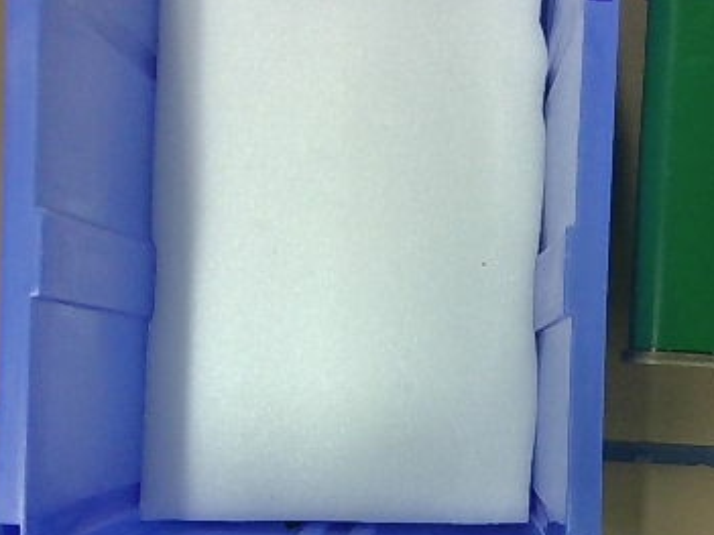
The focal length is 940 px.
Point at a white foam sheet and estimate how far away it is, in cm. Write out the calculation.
Location: (350, 123)
Edge pixels: (154, 226), (536, 241)
Apparent size = sqrt((536 - 154)^2 + (241 - 226)^2) = 382 px
Actual size ≈ 16.7 cm
Depth = focal length * actual size / apparent size = 940 * 16.7 / 382 = 41.1 cm
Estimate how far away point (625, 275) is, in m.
0.429
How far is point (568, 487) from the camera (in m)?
0.311
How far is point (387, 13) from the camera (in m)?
0.412
